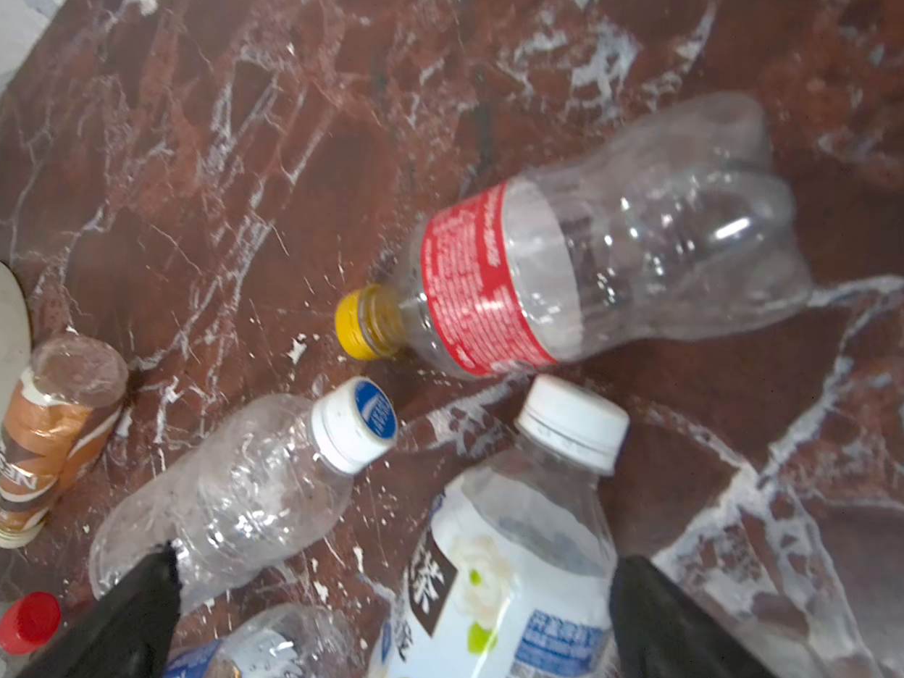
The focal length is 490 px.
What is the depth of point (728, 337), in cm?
16.5
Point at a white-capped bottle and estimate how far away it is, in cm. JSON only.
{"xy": [253, 495], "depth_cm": 19.2}
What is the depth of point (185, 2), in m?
0.345
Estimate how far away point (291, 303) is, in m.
0.267
